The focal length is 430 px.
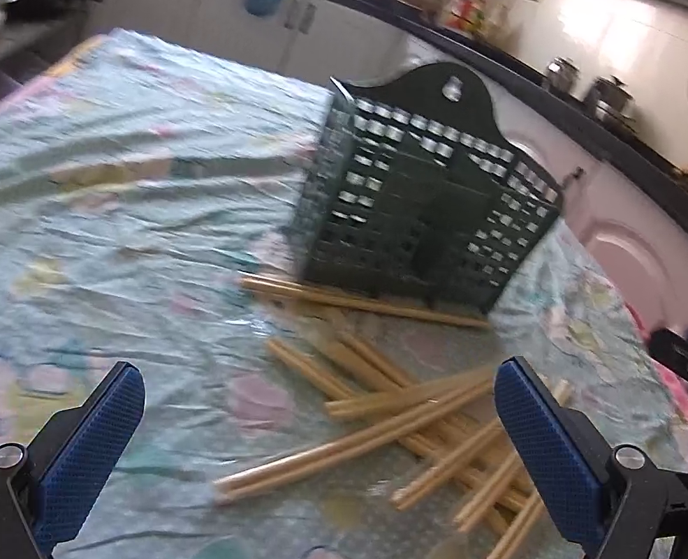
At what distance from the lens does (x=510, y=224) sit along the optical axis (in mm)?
284

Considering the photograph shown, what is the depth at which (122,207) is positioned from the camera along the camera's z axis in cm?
26.3

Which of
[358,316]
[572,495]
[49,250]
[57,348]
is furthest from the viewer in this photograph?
[358,316]

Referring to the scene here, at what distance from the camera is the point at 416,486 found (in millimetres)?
180

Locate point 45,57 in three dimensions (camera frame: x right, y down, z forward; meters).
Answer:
(-1.165, -0.861, 1.222)

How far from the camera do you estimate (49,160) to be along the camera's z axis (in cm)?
26.1

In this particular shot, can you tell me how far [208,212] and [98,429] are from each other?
24.0 cm

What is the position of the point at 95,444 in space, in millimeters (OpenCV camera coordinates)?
(-51, 36, 75)

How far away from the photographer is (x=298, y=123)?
0.502 m

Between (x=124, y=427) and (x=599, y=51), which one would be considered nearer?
(x=124, y=427)

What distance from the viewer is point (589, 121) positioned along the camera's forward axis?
0.670m

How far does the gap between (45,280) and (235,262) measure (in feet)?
0.396

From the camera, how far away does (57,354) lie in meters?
0.168

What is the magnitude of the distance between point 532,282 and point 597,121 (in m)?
0.832

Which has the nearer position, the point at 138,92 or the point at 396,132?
the point at 396,132

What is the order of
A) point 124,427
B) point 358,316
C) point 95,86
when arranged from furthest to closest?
point 95,86
point 358,316
point 124,427

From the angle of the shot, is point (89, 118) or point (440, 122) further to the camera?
point (89, 118)

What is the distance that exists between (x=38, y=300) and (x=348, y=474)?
179mm

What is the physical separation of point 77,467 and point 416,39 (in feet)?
5.491

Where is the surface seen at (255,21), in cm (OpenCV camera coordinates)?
(-32.7, -98.4, 141.3)

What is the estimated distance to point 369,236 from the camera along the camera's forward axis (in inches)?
10.56

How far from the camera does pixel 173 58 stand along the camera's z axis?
53.6cm

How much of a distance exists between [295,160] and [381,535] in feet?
1.106
